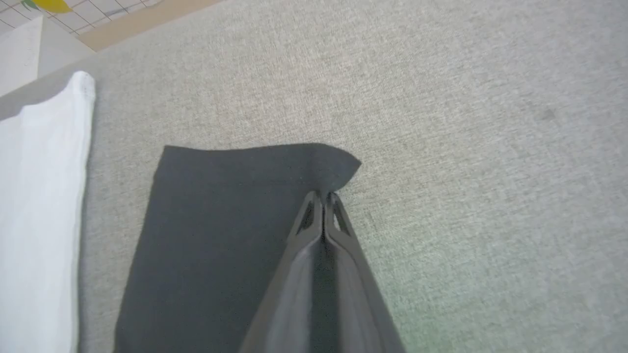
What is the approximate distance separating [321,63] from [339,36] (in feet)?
0.07

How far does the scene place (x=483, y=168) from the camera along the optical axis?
109 millimetres

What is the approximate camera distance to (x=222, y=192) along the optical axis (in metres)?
0.12

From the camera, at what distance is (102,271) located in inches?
4.52

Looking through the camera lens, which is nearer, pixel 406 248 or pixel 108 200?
pixel 406 248

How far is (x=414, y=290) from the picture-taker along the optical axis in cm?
9.8

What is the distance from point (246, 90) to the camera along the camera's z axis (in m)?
0.14

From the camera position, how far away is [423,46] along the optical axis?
132 millimetres

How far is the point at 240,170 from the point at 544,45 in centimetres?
17.6

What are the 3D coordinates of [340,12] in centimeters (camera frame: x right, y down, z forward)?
(1.6, -10.0, 14.5)

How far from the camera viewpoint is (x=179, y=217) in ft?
0.40

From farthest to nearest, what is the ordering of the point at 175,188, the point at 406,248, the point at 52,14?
the point at 52,14 → the point at 175,188 → the point at 406,248

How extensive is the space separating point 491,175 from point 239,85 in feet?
0.45

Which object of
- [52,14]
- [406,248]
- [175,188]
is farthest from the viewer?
[52,14]

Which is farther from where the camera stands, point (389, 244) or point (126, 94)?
point (126, 94)

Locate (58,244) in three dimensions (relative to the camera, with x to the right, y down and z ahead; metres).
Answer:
(-0.136, 0.036, 0.121)

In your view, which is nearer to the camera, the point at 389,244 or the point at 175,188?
the point at 389,244

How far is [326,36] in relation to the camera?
14.0 centimetres

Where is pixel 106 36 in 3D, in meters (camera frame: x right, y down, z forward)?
(-0.534, -0.360, 0.591)

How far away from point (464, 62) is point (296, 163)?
105 mm

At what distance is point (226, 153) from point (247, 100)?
0.106 ft

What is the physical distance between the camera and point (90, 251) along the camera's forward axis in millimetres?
119

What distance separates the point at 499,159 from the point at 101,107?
9.02 inches
